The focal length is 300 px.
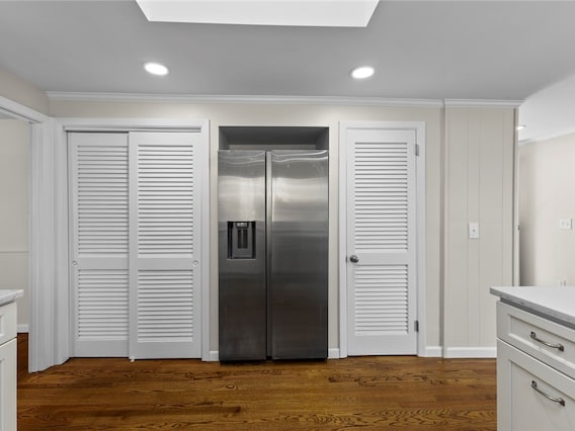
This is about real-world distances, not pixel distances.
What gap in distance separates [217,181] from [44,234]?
148cm

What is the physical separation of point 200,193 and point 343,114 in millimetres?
1455

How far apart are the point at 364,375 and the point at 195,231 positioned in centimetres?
183

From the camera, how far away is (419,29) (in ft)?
5.52

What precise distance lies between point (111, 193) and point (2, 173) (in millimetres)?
1632

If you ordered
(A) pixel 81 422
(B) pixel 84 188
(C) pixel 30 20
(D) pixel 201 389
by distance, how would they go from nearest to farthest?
(C) pixel 30 20
(A) pixel 81 422
(D) pixel 201 389
(B) pixel 84 188

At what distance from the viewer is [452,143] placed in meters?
2.79

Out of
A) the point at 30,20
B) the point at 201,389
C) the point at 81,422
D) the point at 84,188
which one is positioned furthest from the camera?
the point at 84,188

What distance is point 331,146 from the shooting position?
2.72 meters

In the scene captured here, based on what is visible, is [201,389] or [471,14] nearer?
[471,14]

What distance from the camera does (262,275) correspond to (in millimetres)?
2583

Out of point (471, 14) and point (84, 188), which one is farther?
point (84, 188)

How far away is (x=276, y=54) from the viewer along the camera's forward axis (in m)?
1.92

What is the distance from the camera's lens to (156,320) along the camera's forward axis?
8.58 ft

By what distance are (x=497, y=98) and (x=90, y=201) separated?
371 centimetres

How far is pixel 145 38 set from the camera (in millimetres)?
1720

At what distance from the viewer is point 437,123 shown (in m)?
2.81

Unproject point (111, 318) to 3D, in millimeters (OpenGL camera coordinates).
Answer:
(-1572, -918, -2632)

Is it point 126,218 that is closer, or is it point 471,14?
point 471,14

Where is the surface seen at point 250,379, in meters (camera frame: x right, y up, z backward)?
(-0.29, -1.28, -2.34)

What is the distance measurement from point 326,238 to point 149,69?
1876mm

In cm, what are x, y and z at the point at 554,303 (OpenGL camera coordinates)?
(109, -36, -128)

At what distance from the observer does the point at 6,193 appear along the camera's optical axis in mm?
3148
